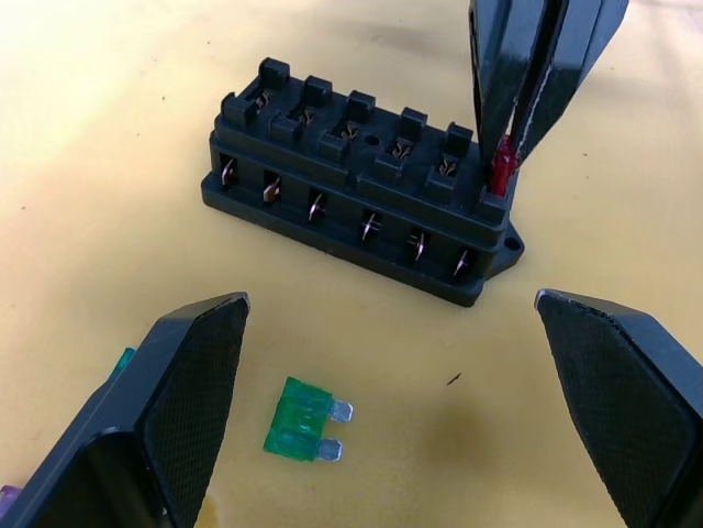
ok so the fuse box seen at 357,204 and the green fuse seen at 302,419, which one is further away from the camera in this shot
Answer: The fuse box.
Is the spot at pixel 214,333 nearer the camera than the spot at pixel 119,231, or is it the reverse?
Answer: The spot at pixel 214,333.
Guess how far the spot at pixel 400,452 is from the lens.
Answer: 0.107m.
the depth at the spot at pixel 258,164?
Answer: 0.135m.
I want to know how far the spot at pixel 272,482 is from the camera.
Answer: 0.101m.
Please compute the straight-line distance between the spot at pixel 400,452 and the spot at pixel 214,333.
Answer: 0.056m.
